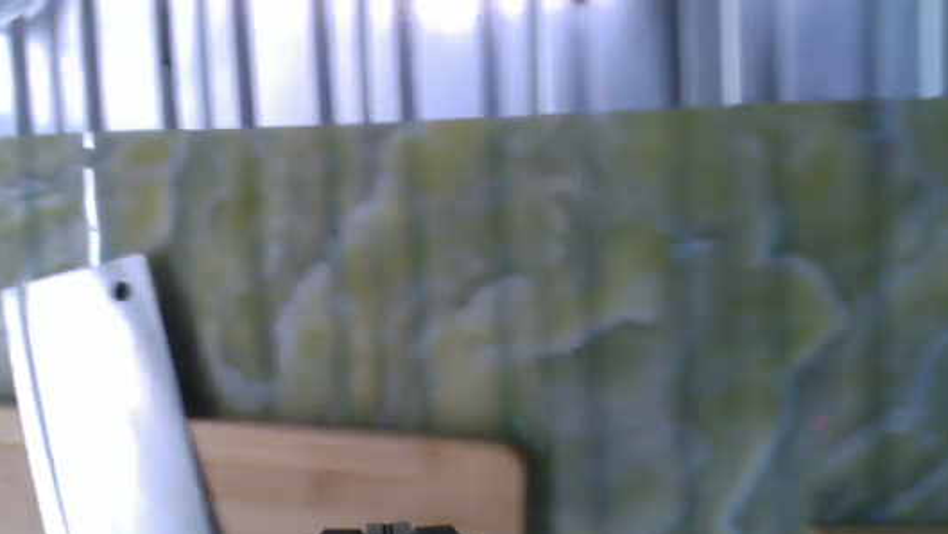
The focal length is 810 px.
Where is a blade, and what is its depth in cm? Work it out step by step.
Pixel: (120, 493)
Opposite edges: (33, 469), (186, 431)
Size in the image = √((186 - 33)² + (469 - 431)²) = 158 px
True size ≈ 8.3 cm
Depth = focal length × true size / size in the image = 810 × 8.3 / 158 = 42.6 cm
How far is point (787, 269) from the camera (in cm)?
35.6
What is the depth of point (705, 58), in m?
0.357
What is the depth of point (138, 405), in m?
0.398
